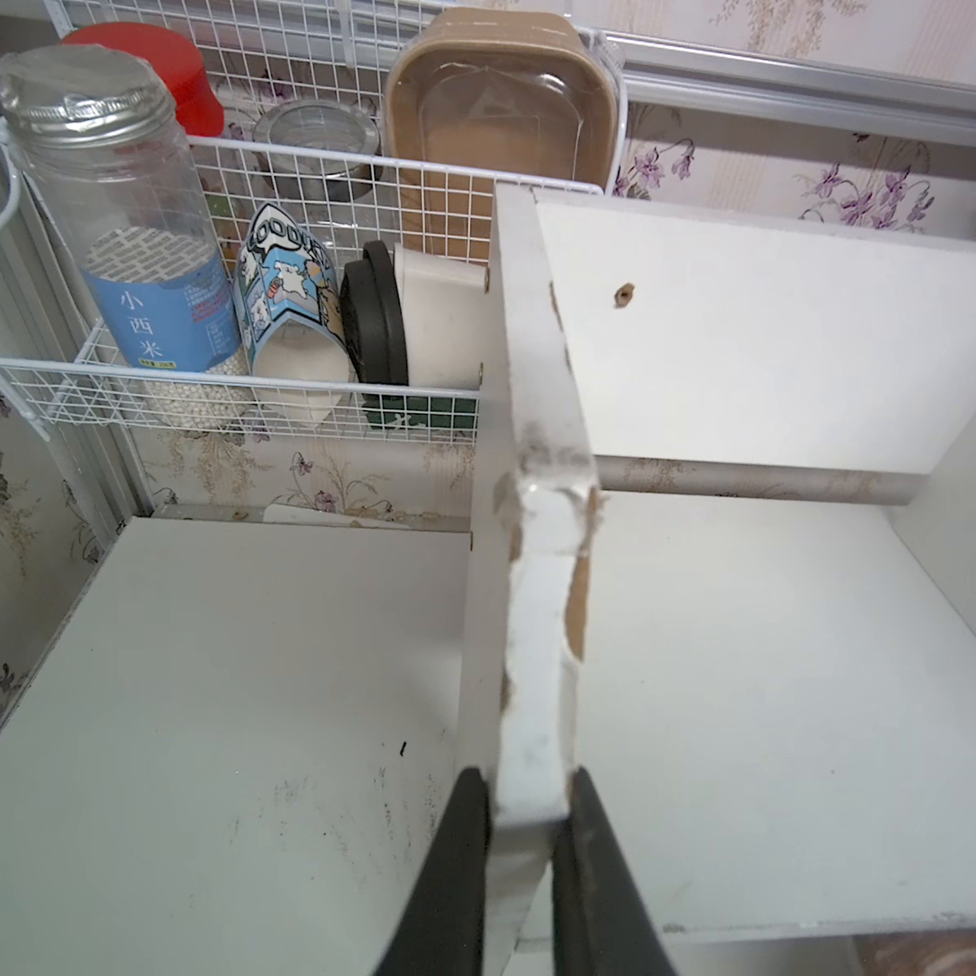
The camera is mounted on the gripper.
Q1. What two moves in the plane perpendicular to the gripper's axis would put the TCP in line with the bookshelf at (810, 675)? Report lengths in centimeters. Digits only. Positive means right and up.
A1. [+9, -5]

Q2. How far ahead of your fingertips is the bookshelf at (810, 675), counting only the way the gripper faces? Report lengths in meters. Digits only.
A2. 0.07

